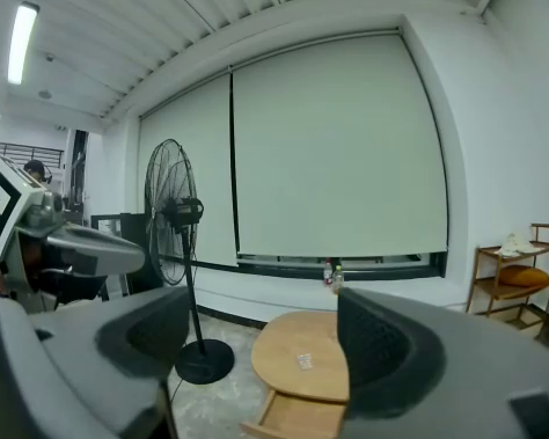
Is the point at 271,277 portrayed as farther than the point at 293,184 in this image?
Yes

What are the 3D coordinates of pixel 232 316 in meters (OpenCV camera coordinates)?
(-0.375, 0.910, 1.503)

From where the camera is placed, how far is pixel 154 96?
1727mm

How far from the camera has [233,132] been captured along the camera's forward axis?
1.565 meters

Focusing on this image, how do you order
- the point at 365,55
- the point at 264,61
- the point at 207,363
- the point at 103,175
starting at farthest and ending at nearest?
the point at 103,175, the point at 264,61, the point at 365,55, the point at 207,363

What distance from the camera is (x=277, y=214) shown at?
149.4cm

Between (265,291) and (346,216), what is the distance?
0.878 metres

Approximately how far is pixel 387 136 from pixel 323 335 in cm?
140.1

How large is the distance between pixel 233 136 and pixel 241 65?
0.836 m

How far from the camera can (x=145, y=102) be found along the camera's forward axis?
178.9cm

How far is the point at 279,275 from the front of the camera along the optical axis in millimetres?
1651

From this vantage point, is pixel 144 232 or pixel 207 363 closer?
pixel 207 363

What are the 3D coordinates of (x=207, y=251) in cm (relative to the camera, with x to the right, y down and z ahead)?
(-69.7, 35.2, 176.3)

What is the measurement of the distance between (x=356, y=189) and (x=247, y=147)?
3.312 ft

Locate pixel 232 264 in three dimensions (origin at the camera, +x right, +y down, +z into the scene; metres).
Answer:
(-0.410, 0.451, 1.680)

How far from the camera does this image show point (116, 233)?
125.2 cm

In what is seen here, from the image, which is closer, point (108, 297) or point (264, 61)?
point (108, 297)

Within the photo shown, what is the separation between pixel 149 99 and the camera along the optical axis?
174.8cm

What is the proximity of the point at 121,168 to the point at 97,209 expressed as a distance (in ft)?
4.141

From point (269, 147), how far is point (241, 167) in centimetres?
31.7

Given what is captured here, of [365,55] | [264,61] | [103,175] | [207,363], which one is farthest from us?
[103,175]

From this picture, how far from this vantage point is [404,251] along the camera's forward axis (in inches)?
47.47

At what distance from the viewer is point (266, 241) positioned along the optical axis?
60.76 inches
